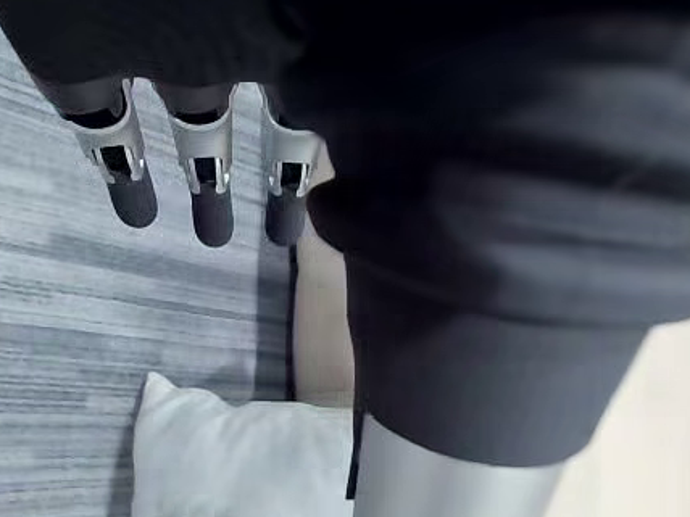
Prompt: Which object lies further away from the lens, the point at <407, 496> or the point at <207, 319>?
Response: point at <207, 319>

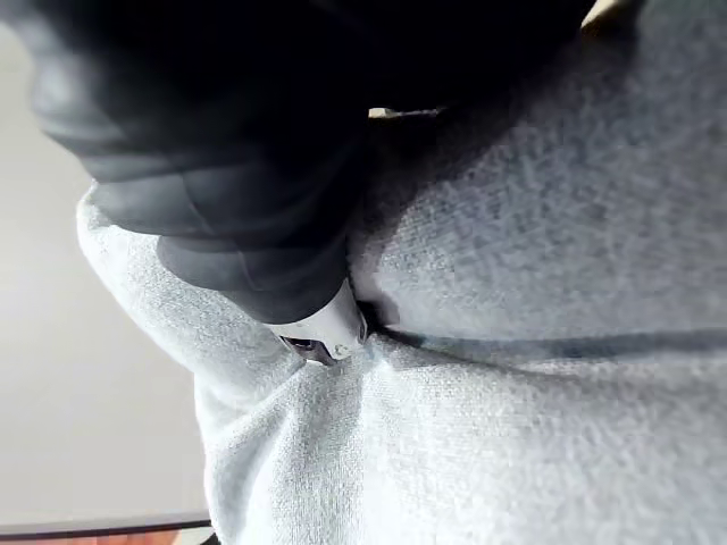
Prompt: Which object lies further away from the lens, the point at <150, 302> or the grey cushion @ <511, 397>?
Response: point at <150, 302>

